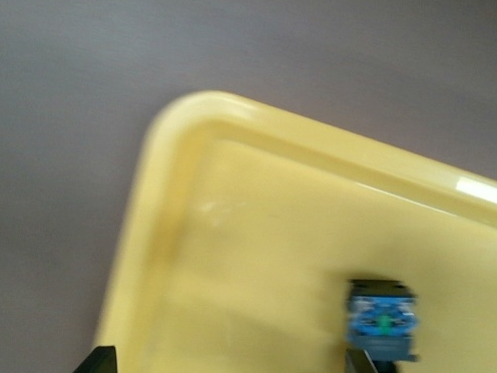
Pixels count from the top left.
How wide is the button where the fingers would close on it? I need it in millimetres. Leave out the unit.
Answer:
38
Please tell me the depth of the yellow tray as seen from the camera. I need it in millimetres. Leave out the unit.
Answer:
240
How far is the button from me, looking through this camera? I need it in millimetres. Leave out the unit.
Answer:
219
